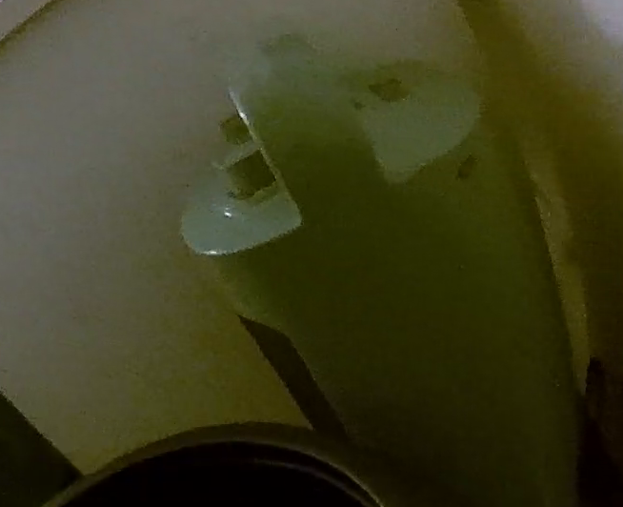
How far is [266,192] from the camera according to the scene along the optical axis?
28.0 cm

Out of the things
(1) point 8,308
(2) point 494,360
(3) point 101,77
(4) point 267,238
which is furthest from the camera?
(1) point 8,308

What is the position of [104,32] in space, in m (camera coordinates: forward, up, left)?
(0.399, 0.169, 0.138)

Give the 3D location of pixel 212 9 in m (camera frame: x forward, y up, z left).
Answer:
(0.400, 0.179, 0.059)

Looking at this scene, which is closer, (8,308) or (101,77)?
(101,77)

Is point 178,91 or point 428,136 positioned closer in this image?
point 428,136

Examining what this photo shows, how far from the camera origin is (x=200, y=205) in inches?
12.96

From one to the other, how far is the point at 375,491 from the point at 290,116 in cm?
14.8

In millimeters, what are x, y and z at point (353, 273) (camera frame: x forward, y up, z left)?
(257, -8, -18)

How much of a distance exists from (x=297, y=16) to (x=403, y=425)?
11.25 inches

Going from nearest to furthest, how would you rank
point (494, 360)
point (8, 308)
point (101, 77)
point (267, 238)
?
point (267, 238), point (494, 360), point (101, 77), point (8, 308)

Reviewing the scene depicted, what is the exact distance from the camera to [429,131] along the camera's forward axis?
263 millimetres

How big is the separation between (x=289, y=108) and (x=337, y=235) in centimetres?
5.6

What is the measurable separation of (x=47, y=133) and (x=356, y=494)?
0.357 metres

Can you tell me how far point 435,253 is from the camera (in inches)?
10.19

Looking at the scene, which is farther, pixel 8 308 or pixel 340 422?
pixel 8 308

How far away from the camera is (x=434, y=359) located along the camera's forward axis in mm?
287

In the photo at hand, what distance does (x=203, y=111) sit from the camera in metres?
0.434

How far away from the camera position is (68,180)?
17.59 inches

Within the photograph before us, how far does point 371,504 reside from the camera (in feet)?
0.710

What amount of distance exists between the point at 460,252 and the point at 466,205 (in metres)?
0.021

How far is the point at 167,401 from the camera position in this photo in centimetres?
56.2

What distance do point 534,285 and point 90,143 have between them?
1.087 ft
